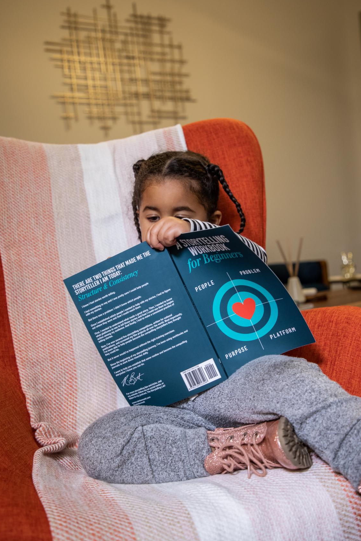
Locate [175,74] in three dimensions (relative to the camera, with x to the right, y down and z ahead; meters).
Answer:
(-0.03, -1.22, 2.92)

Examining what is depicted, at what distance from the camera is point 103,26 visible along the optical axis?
269 cm

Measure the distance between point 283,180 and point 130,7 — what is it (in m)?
1.46

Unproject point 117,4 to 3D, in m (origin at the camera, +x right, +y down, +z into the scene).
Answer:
(-0.37, -1.54, 2.72)

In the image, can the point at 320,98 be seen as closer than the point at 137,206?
No

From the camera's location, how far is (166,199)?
97 cm

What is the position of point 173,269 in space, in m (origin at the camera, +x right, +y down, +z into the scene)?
(-0.01, 0.00, 0.75)

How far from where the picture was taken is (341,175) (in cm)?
350

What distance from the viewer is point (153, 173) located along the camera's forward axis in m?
1.01

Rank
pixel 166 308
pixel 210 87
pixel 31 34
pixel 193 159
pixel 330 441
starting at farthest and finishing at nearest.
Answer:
1. pixel 210 87
2. pixel 31 34
3. pixel 193 159
4. pixel 166 308
5. pixel 330 441

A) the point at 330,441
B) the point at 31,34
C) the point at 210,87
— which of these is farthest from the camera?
the point at 210,87

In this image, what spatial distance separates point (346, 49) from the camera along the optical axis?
356 cm

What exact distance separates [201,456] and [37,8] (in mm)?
2573

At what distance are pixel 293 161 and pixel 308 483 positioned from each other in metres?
3.02

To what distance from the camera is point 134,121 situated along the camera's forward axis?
2783 millimetres

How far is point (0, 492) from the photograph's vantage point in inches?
19.8

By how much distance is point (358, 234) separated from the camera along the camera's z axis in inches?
141

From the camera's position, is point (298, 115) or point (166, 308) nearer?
point (166, 308)

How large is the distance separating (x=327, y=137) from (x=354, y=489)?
3295 millimetres

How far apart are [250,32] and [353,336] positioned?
298 cm

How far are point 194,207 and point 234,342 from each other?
34 centimetres

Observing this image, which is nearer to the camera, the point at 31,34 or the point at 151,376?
the point at 151,376

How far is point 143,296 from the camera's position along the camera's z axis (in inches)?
29.8
